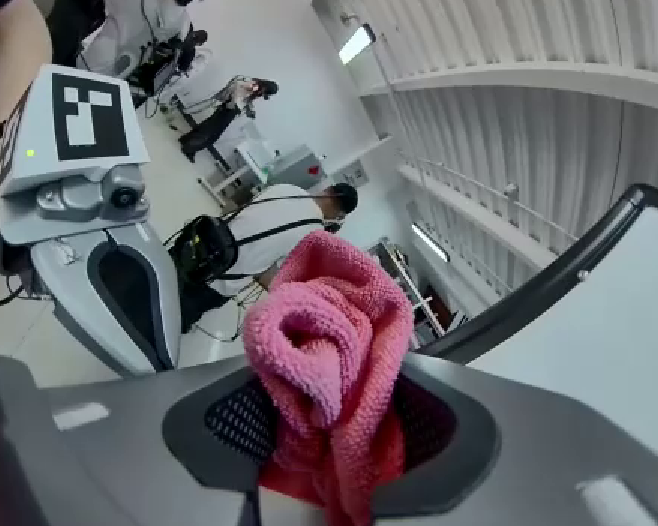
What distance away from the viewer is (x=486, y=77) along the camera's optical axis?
965 mm

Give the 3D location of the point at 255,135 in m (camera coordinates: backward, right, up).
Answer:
(-2.836, -1.064, 1.794)

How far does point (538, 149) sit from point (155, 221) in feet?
10.377

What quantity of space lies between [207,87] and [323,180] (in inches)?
85.49

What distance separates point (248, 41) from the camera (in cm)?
216.6

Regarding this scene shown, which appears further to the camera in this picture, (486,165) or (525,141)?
(486,165)

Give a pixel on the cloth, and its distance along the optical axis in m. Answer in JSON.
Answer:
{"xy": [327, 348], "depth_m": 0.079}

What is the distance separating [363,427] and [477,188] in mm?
2609

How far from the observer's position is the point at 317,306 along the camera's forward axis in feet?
0.263

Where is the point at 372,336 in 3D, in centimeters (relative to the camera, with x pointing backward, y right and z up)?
(-9.0, 1.7, -3.0)

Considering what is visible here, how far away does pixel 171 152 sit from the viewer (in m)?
2.332

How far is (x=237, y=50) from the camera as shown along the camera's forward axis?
2.212 m

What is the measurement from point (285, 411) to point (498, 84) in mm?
1765

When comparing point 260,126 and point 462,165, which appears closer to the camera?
point 462,165

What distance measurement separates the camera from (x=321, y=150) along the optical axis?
10.712 feet

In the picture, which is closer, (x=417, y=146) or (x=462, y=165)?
(x=462, y=165)

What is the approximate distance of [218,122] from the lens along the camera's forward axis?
2410 millimetres

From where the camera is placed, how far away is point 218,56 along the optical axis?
86.41 inches
